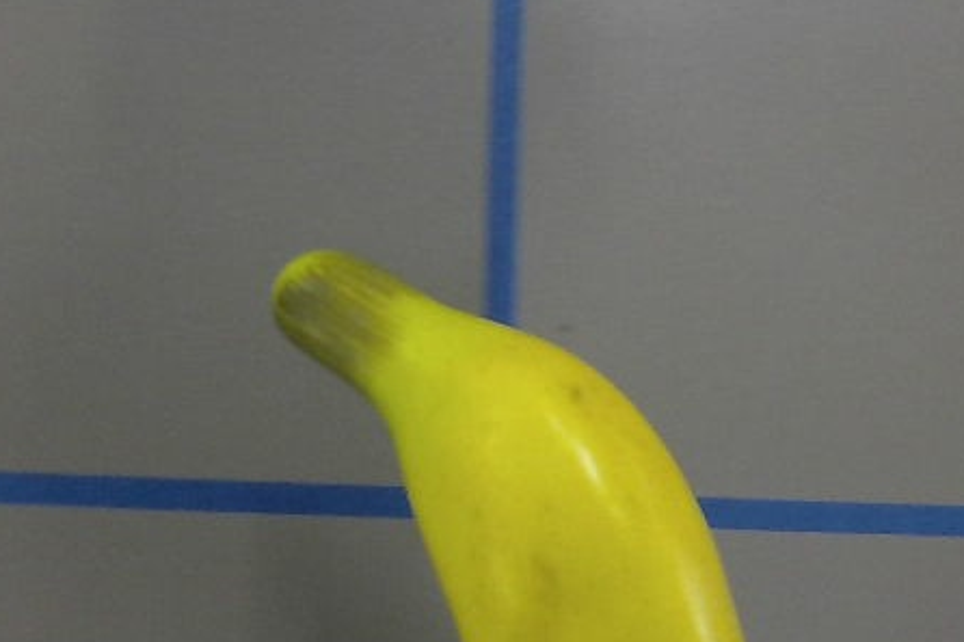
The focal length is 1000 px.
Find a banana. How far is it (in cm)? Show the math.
Position in the image: (563, 528)
Edge pixels: (429, 550), (659, 439)
Size in the image = √((659 − 429)² + (550 − 439)²) = 255 px
True size ≈ 3.5 cm
Depth = focal length × true size ÷ size in the image = 1000 × 3.5 ÷ 255 = 13.7 cm
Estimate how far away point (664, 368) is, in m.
0.319
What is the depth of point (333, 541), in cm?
31.3
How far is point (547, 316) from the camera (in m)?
0.318
